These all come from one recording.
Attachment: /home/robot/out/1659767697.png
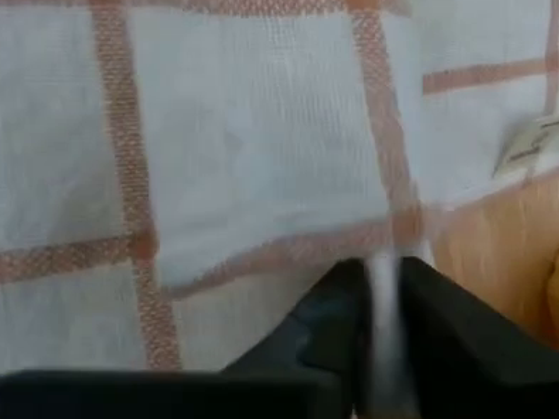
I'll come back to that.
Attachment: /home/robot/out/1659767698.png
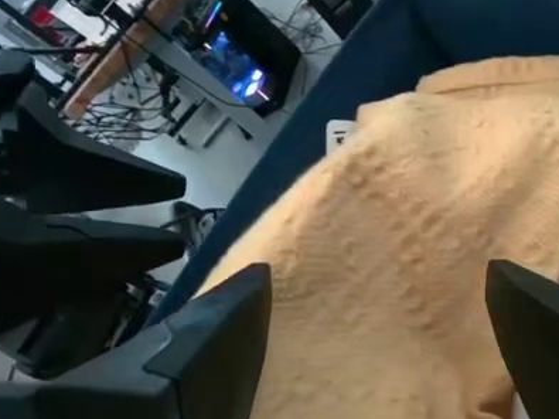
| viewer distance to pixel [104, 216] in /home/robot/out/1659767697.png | 120 millimeters |
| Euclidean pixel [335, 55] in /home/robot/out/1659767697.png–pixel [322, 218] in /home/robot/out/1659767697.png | 46 millimeters |
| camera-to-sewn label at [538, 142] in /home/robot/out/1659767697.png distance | 177 millimeters |
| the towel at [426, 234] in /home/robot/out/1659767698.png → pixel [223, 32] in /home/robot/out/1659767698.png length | 2535 millimeters |
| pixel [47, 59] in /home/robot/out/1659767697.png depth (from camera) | 112 millimeters |
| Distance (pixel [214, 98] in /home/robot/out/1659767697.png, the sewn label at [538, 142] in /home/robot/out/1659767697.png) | 135 millimeters |
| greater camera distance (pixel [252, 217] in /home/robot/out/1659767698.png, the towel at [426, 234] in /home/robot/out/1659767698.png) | Pixel [252, 217] in /home/robot/out/1659767698.png |
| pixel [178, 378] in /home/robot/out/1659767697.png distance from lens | 36 millimeters |
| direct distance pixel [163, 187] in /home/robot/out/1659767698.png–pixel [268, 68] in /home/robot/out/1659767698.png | 2468 millimeters |
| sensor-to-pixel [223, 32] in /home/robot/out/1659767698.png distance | 2480 millimeters |
